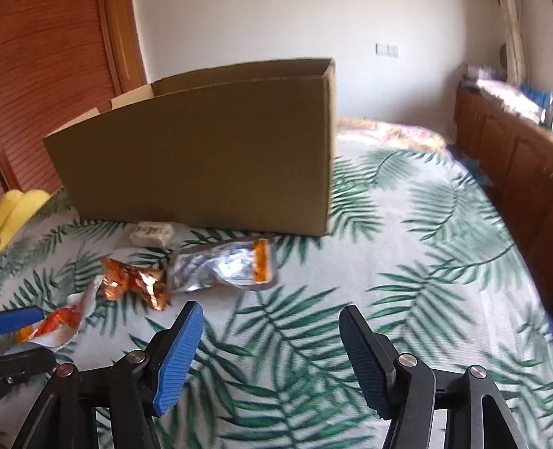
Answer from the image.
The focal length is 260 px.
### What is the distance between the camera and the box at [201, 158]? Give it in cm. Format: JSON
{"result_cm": 17.7}

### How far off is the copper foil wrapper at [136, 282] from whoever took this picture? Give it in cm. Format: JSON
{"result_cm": 16.3}

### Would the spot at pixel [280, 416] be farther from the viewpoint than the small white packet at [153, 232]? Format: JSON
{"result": false}

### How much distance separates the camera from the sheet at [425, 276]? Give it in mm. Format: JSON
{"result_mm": 164}

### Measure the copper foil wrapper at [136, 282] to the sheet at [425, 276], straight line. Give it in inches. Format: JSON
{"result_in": 8.2}

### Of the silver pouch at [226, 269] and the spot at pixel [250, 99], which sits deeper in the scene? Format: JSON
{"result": "silver pouch at [226, 269]"}

